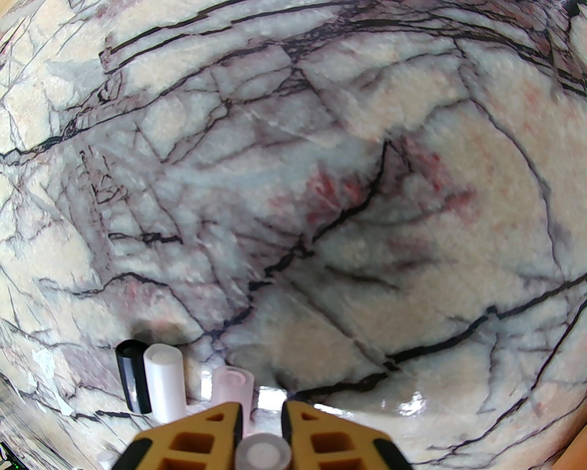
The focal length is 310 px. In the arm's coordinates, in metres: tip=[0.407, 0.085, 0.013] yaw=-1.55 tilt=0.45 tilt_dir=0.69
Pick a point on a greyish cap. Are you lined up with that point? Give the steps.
Greyish cap: pixel (263, 451)
Spot straight below the gripper: (280, 373)
Gap right in the picture ~ 0.007 m, ignoring height (the point only appears left of the landing spot because of the viewpoint)
Gap up in the picture ~ 0.004 m
Picture right, in the arm's axes = (cos(yaw), sin(yaw)) = (cos(-1.55), sin(-1.55)) = (0.021, -1.000)
Picture up, in the arm's axes = (-sin(yaw), cos(yaw)) = (1.000, 0.021)
Move = gap right * picture right + gap up * picture up = 0.007 * (0.021, -1.000) + 0.004 * (1.000, 0.021) = (0.004, -0.007) m
Goal = tip + move = (0.407, 0.085) + (0.004, -0.007) = (0.411, 0.078) m
Length of the move = sqrt(0.004**2 + (-0.007)**2) = 0.008 m
Lined up (within 0.02 m)? 0.008 < 0.02, so yes
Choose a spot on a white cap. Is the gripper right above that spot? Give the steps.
White cap: pixel (165, 380)
Spot straight below the gripper: (280, 373)
Gap right in the picture ~ -0.040 m
Gap up in the picture ~ -0.005 m
Picture right, in the arm's axes = (cos(yaw), sin(yaw)) = (cos(-1.55), sin(-1.55)) = (0.021, -1.000)
Picture up, in the arm's axes = (-sin(yaw), cos(yaw)) = (1.000, 0.021)
Move = gap right * picture right + gap up * picture up = -0.040 * (0.021, -1.000) + (-0.005) * (1.000, 0.021) = (-0.006, 0.040) m
Goal = tip + move = (0.407, 0.085) + (-0.006, 0.040) = (0.401, 0.125) m
Length of the move = sqrt((-0.006)**2 + 0.040**2) = 0.040 m
Lined up (within 0.02 m)? 0.040 >= 0.02, so no
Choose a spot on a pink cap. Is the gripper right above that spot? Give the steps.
Pink cap: pixel (231, 384)
Spot straight below the gripper: (280, 373)
Gap right in the picture ~ -0.015 m
Gap up in the picture ~ -0.003 m
Picture right, in the arm's axes = (cos(yaw), sin(yaw)) = (cos(-1.55), sin(-1.55)) = (0.021, -1.000)
Picture up, in the arm's axes = (-sin(yaw), cos(yaw)) = (1.000, 0.021)
Move = gap right * picture right + gap up * picture up = -0.015 * (0.021, -1.000) + (-0.003) * (1.000, 0.021) = (-0.003, 0.015) m
Goal = tip + move = (0.407, 0.085) + (-0.003, 0.015) = (0.404, 0.100) m
Length of the move = sqrt((-0.003)**2 + 0.015**2) = 0.015 m
Lined up (within 0.02 m)? 0.015 < 0.02, so yes
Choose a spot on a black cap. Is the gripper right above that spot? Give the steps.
Black cap: pixel (134, 377)
Spot straight below the gripper: (280, 373)
Gap right in the picture ~ -0.057 m
Gap up in the picture ~ -0.008 m
Picture right, in the arm's axes = (cos(yaw), sin(yaw)) = (cos(-1.55), sin(-1.55)) = (0.021, -1.000)
Picture up, in the arm's axes = (-sin(yaw), cos(yaw)) = (1.000, 0.021)
Move = gap right * picture right + gap up * picture up = -0.057 * (0.021, -1.000) + (-0.008) * (1.000, 0.021) = (-0.009, 0.057) m
Goal = tip + move = (0.407, 0.085) + (-0.009, 0.057) = (0.398, 0.142) m
Length of the move = sqrt((-0.009)**2 + 0.057**2) = 0.058 m
Lined up (within 0.02 m)? 0.058 >= 0.02, so no
